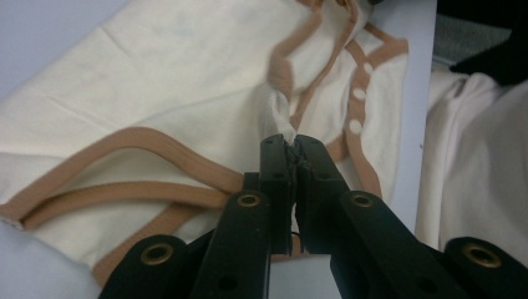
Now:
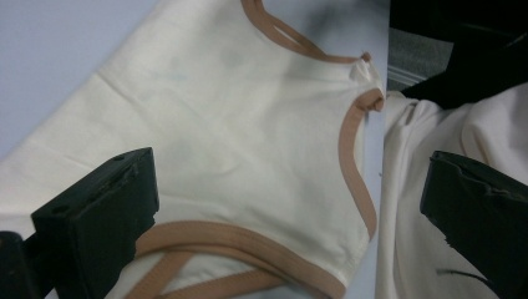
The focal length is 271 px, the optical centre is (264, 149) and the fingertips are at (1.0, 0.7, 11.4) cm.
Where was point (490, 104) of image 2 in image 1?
out of view
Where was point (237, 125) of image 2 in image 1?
[243, 80]
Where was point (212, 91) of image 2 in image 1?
[219, 46]
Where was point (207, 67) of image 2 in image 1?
[215, 22]
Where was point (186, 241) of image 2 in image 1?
[194, 198]
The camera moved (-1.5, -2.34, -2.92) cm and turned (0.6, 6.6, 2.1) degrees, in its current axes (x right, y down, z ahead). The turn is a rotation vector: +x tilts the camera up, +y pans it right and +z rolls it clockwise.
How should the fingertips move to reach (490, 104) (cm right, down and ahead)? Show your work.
In image 1: out of view, so can't triangulate
Depth by eye ≈ 21.9 cm
Right of the camera ≈ 18.5 cm
Down from the camera ≈ -3.7 cm
From the fingertips = (right, down, depth) - fingertips = (18.5, -3.7, 21.9) - (1.0, 0.7, 11.4) = (17.5, -4.4, 10.5) cm
Would closing now pinch that exact spot? no
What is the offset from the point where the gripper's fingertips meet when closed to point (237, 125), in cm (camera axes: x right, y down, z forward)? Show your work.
In image 1: (243, 80)
Lens distortion: small
With the camera's turn undone = (243, 80) rotated by (-0.6, -6.6, -2.1) degrees = (209, 83)
Shift in y = 83 - 125 = -42 px
Pixels from centre = 83 - 149 = -66 px
Depth = (focal length · move down - pixels from centre · move ahead) / shift = (271 · (-2.34) - (-66) · (-2.92)) / (-42) = (-634.14 - 192.72) / (-42) = -826.86 / (-42) = 19.7 cm
Right of the camera = (x - centre x) · depth / focal length = (237 - 264) · 19.7 / 271 = -2.0 cm
Down from the camera = (y - centre y) · depth / focal length = (125 - 149) · 19.7 / 271 = -1.7 cm
From the fingertips = (right, down, depth) - fingertips = (-2.0, -1.7, 19.7) - (1.0, 0.7, 11.4) = (-3.0, -2.4, 8.3) cm
Would closing now pinch that exact spot? no
